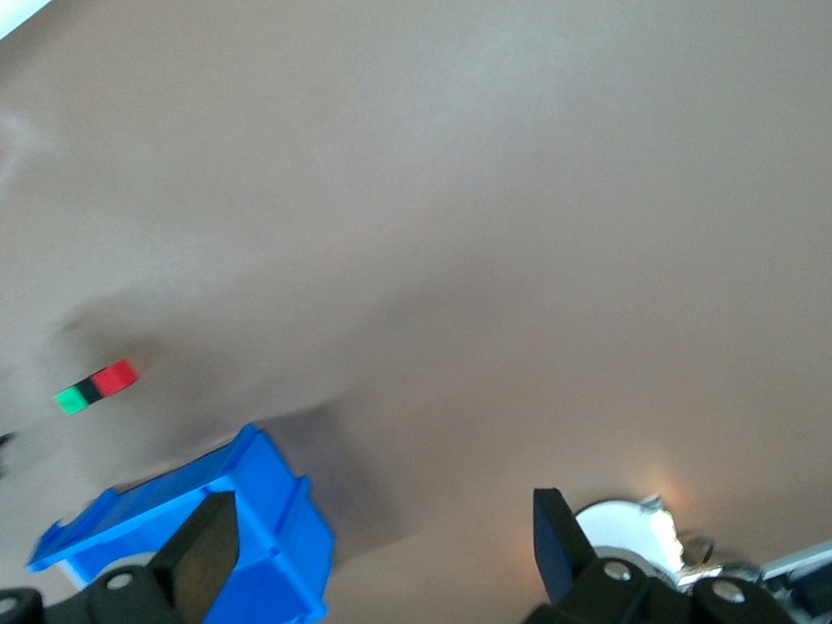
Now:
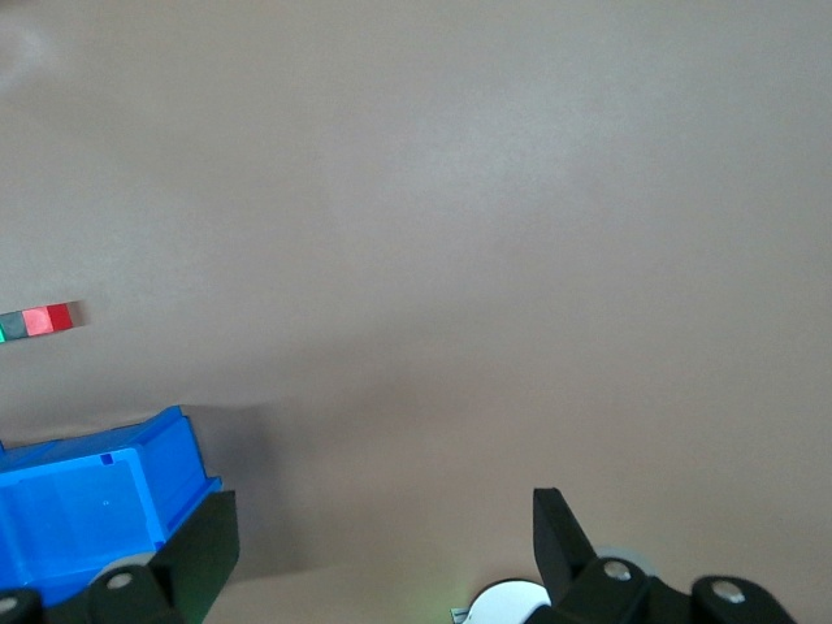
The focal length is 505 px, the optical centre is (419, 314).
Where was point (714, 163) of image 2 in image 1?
[714, 48]
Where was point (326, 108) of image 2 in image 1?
[303, 109]
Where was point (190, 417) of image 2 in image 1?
[265, 430]
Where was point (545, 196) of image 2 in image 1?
[542, 136]
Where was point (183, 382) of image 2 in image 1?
[250, 401]
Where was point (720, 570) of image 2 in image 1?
[800, 449]
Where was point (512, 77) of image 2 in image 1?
[478, 21]
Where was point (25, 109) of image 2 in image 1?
[30, 193]
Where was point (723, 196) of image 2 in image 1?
[731, 82]
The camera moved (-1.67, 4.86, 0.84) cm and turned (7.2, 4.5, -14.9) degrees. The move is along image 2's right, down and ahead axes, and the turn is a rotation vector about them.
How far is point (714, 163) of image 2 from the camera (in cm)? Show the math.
Match in image 1: (714, 48)
Lens distortion: small
With the camera's turn undone = (714, 48) rotated by (-7.2, -4.5, 14.9) degrees = (696, 204)
Parallax in y = 204 - 163 = 41 px
Pixels from centre = 204 - 314 = -110 px
Depth = (focal length * move down - pixels from centre * move ahead) / parallax = (505 * 4.86 - (-110) * 0.84) / 41 = (2454.3 - (-92.4)) / 41 = 2546.7 / 41 = 62.1 cm
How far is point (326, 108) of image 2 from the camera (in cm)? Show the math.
Match in image 1: (303, 109)
Lens distortion: small
With the camera's turn undone = (303, 109) rotated by (-7.2, -4.5, 14.9) degrees = (315, 149)
Parallax in y = 149 - 108 = 41 px
Pixels from centre = 149 - 314 = -165 px
Depth = (focal length * move down - pixels from centre * move ahead) / parallax = (505 * 4.86 - (-165) * 0.84) / 41 = (2454.3 - (-138.6)) / 41 = 2592.9 / 41 = 63.2 cm
